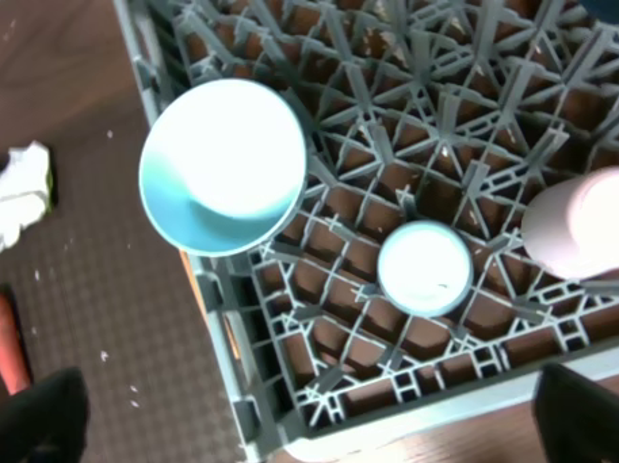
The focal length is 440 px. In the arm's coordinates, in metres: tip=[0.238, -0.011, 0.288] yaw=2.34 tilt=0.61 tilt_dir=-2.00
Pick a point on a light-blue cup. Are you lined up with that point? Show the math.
Light-blue cup: pixel (225, 155)
Spot straight below the gripper: (401, 328)
Error right in the picture ≈ -0.122 m
Error up in the picture ≈ 0.131 m
Picture right, in the arm's axes = (cos(yaw), sin(yaw)) = (cos(2.34), sin(2.34)) = (-0.696, 0.718)
Picture up, in the arm's axes = (-sin(yaw), cos(yaw)) = (-0.718, -0.696)
Move = error right × picture right + error up × picture up = -0.122 × (-0.696, 0.718) + 0.131 × (-0.718, -0.696) = (-0.009, -0.179) m
Target = tip + move = (0.238, -0.011) + (-0.009, -0.179) = (0.229, -0.190) m
Length of the move = √((-0.009)² + (-0.179)²) = 0.179 m
Lined up (within 0.02 m)? 0.179 ≥ 0.02, so no
